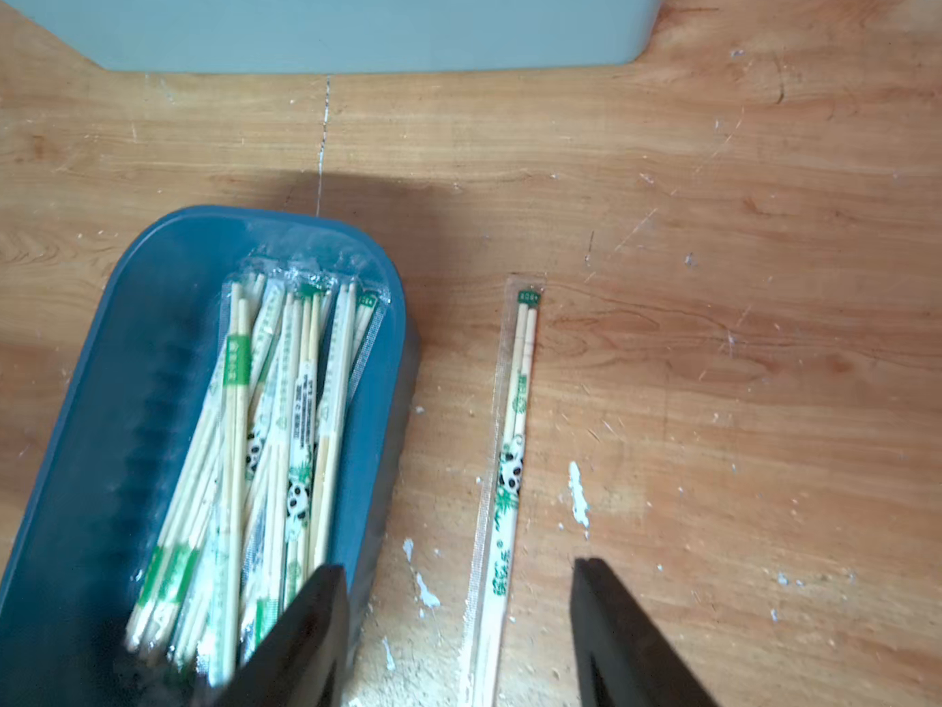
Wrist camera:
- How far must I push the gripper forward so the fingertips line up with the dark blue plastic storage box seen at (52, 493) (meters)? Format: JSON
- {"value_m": 0.103}
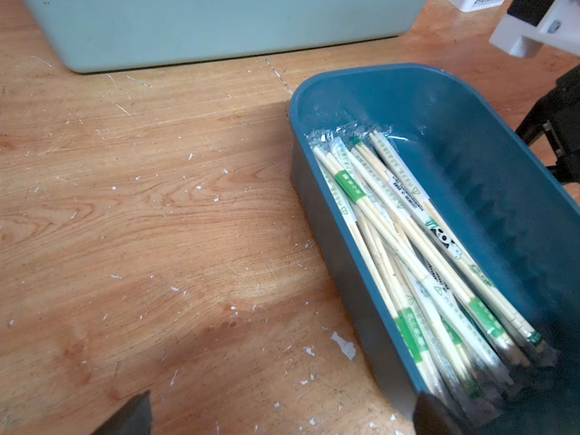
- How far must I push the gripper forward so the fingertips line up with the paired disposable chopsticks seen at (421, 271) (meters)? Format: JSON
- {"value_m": 0.116}
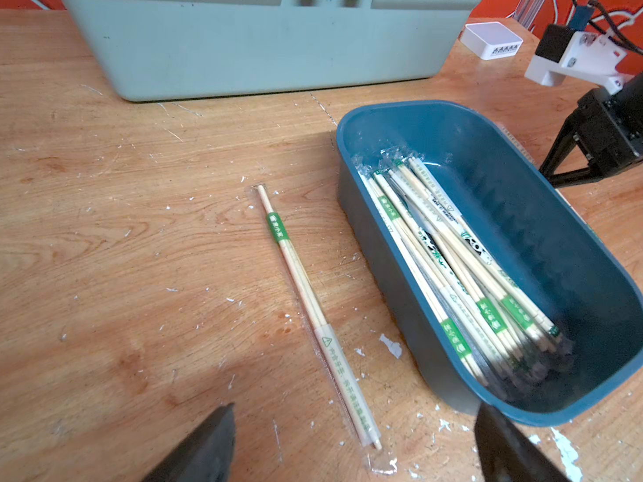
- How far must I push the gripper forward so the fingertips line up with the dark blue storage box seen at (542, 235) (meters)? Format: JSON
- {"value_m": 0.174}
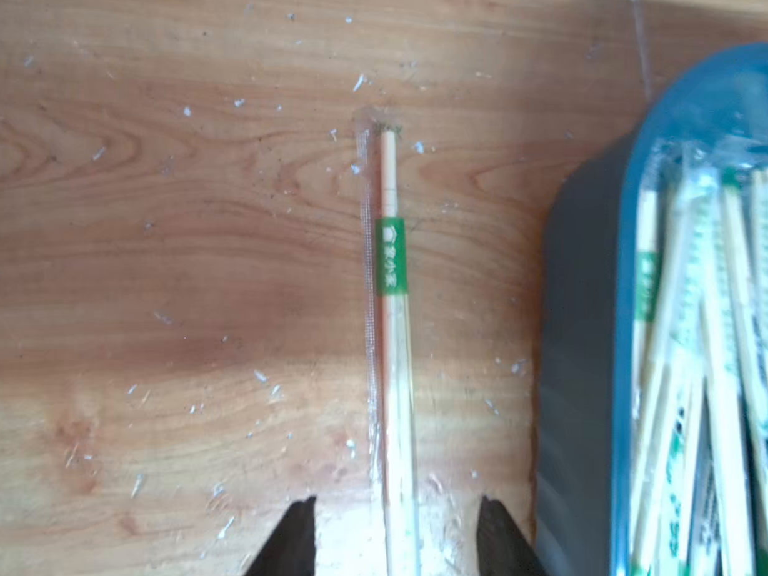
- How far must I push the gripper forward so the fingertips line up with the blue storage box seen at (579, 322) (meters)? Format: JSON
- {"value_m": 0.052}
